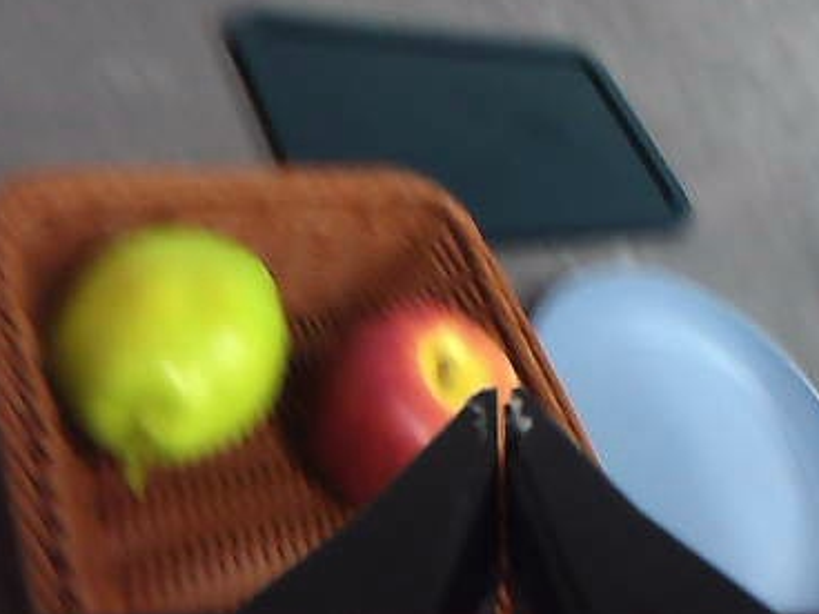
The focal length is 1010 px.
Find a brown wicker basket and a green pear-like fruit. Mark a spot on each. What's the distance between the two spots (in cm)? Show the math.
Brown wicker basket: at (354, 241), depth: about 41.9 cm
Green pear-like fruit: at (170, 341), depth: about 29.7 cm
Gap in the image plane: about 4.5 cm
Depth gap = 41.9 - 29.7 = 12.2 cm
Straight-line distance = sqrt(gap in the image plane^2 + depth gap^2) = sqrt(4.5^2 + 12.2^2) = 13.0 cm
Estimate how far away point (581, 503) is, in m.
0.098
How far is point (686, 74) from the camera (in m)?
0.759
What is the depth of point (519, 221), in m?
0.541
